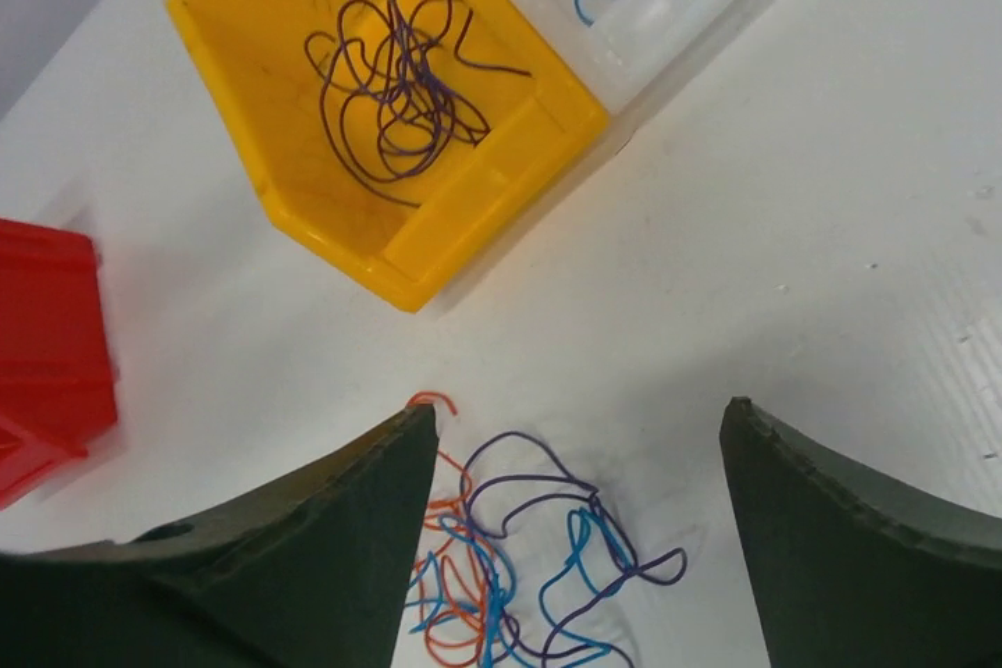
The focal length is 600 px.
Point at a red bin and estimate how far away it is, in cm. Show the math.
Position in the image: (52, 362)
Endpoints: (54, 230), (54, 469)
Size in the image = 469 - 230 = 239 px
True size ≈ 16.5 cm
Depth = focal length × true size / size in the image = 600 × 16.5 / 239 = 41.4 cm
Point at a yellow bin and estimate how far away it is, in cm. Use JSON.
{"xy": [420, 230], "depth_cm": 24.8}
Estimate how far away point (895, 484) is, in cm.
9.0
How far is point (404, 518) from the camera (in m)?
0.122
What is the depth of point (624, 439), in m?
0.247
